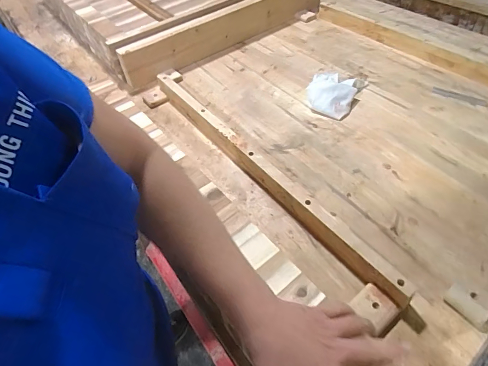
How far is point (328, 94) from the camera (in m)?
0.815
